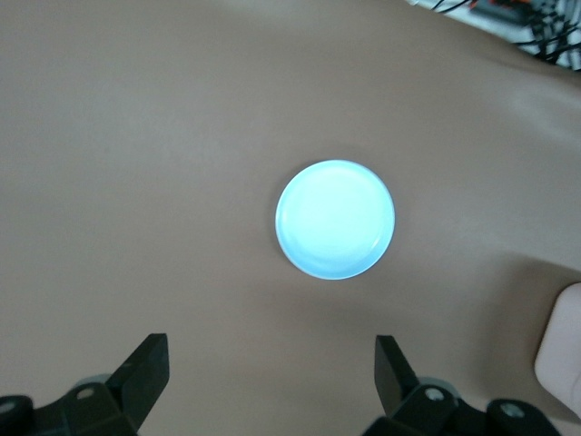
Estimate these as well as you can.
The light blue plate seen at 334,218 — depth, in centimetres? 56.0 centimetres
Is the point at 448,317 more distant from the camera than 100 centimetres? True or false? False
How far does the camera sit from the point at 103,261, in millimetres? 550 millimetres
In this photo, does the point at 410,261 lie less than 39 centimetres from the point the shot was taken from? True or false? False
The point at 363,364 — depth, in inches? 23.1 inches
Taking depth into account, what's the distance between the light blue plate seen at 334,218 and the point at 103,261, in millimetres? 370 millimetres
